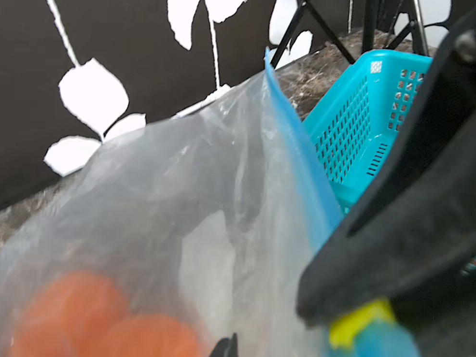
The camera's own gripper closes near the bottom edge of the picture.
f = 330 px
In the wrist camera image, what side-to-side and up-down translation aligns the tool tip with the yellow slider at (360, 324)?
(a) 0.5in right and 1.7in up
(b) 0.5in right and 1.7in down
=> a
